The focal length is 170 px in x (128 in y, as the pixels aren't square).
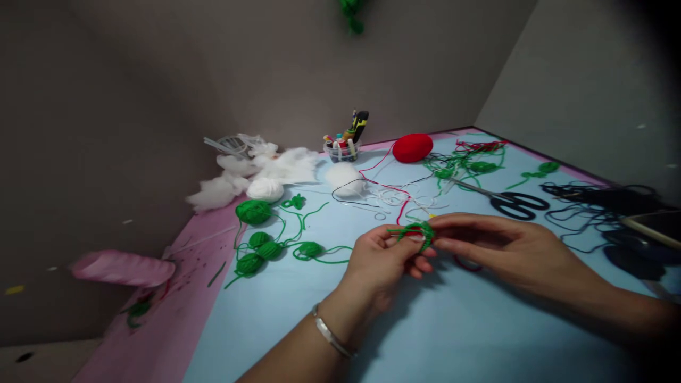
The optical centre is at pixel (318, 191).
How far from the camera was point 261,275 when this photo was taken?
258 millimetres

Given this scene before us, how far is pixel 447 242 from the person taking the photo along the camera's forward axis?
0.564 ft

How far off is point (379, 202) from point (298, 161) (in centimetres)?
26.1

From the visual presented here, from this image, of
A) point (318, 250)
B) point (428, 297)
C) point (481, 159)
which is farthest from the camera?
point (481, 159)

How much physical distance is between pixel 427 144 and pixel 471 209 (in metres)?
0.202

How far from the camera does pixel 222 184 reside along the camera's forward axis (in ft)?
1.286

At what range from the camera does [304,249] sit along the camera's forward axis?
0.260 metres

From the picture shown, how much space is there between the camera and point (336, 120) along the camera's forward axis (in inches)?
38.76

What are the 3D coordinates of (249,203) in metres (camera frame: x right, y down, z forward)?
(-0.134, 0.031, 0.324)

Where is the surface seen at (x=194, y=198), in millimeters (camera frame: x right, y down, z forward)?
(-288, 21, 387)

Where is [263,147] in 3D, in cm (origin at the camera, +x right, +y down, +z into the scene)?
(-15.4, -16.3, 46.3)

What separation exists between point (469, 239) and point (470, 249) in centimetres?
4.6

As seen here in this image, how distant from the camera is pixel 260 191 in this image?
355mm

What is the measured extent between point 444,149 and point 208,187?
0.587 metres

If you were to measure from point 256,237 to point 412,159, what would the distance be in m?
0.403

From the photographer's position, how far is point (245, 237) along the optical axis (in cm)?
32.6

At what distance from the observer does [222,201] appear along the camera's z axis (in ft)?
1.334

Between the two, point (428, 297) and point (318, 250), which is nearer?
point (428, 297)

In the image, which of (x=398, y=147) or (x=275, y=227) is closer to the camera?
(x=275, y=227)

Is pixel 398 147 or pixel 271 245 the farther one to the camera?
pixel 398 147

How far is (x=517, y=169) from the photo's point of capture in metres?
0.324

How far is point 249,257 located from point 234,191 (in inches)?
8.70

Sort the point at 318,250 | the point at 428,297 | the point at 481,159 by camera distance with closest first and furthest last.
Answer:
the point at 428,297 < the point at 318,250 < the point at 481,159
